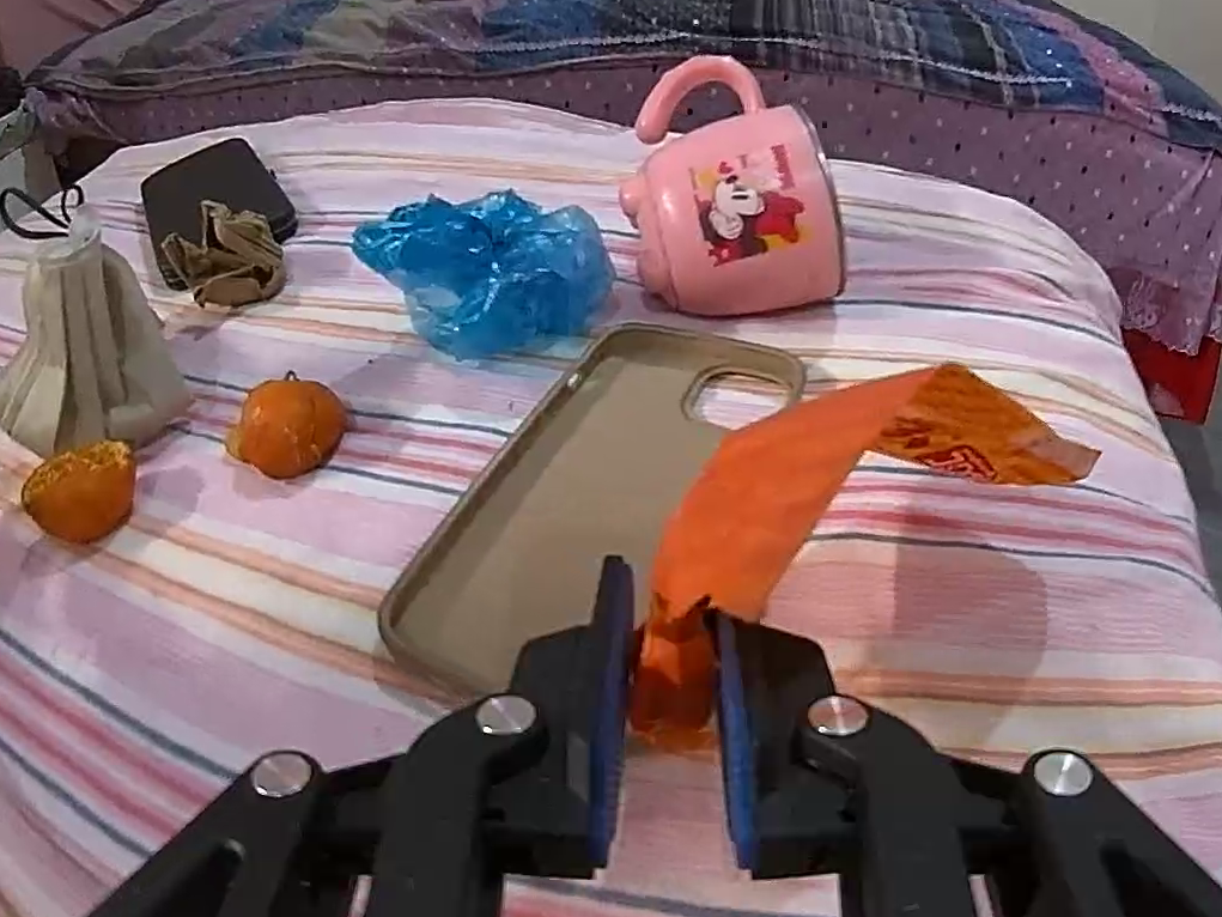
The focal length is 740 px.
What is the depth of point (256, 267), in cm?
29.8
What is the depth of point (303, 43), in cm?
90.9
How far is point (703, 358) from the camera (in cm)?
26.2
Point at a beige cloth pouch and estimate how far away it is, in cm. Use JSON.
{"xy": [85, 364], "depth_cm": 19.7}
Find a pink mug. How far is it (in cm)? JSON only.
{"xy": [737, 226], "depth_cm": 25.2}
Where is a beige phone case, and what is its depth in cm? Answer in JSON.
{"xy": [570, 508], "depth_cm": 20.6}
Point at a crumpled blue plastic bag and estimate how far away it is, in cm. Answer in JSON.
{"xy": [492, 274], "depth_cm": 24.1}
